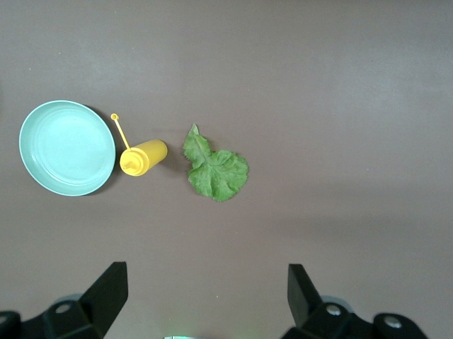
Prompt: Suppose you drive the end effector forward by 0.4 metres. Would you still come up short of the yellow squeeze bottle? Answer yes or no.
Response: no

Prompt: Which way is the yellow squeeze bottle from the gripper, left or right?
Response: left

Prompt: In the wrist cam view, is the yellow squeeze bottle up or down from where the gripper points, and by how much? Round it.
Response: 0.05 metres up

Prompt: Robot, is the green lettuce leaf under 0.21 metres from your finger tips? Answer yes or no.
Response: no

